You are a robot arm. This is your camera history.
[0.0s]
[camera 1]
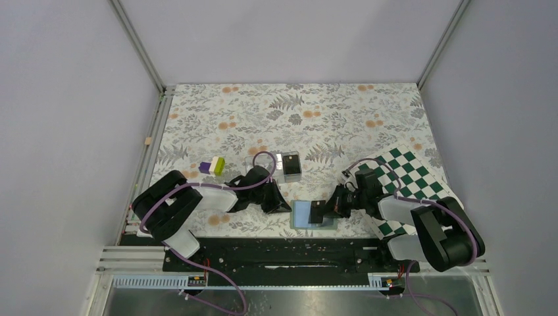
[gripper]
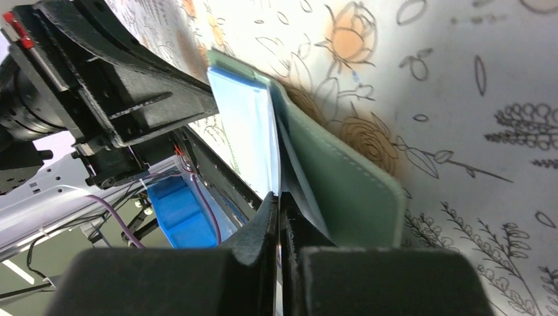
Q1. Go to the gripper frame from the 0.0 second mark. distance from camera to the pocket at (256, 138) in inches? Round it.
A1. 7 inches

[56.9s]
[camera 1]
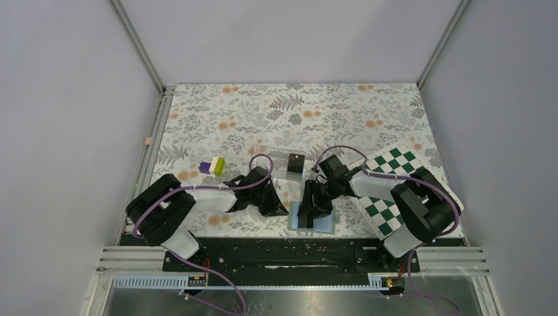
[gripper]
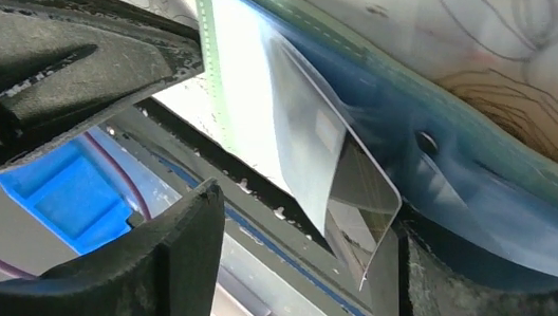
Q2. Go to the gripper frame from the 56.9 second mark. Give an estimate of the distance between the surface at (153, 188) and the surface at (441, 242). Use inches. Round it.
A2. 17 inches

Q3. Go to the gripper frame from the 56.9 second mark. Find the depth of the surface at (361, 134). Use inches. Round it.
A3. 4 inches

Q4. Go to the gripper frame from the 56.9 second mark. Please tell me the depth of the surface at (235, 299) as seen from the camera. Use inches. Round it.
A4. 23 inches

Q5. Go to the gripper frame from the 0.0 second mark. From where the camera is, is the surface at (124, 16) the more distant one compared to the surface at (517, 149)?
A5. Yep

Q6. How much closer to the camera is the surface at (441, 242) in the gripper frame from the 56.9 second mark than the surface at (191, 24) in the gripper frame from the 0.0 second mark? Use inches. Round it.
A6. 4 inches

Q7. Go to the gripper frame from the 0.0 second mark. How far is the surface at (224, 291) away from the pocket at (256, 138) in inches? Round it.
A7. 5 inches

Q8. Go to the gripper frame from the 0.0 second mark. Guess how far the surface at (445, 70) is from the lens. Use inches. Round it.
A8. 3 inches

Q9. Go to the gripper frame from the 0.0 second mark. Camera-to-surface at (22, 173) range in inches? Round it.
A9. 10 inches

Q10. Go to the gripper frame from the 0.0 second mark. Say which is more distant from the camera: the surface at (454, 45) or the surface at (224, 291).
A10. The surface at (454, 45)

